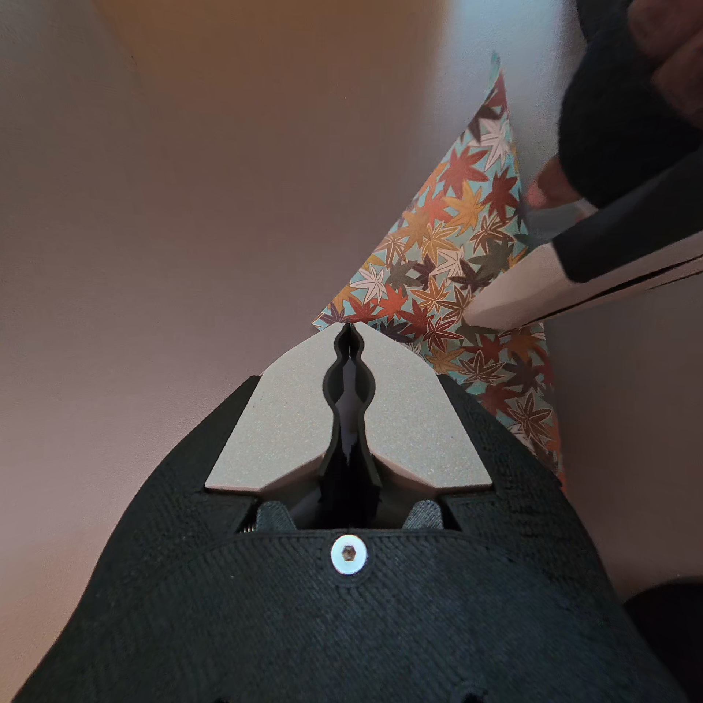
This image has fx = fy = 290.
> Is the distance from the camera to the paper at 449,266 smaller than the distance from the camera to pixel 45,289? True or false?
True
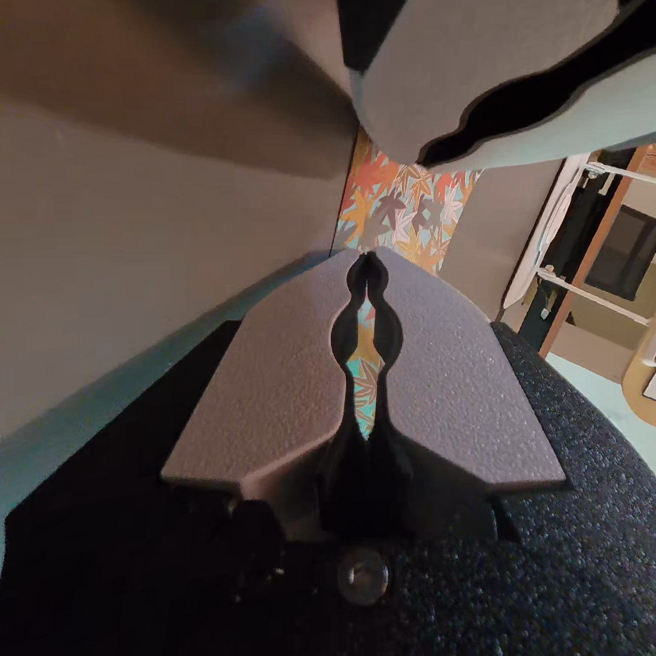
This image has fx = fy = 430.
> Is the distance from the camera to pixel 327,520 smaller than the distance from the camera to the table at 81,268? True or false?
False
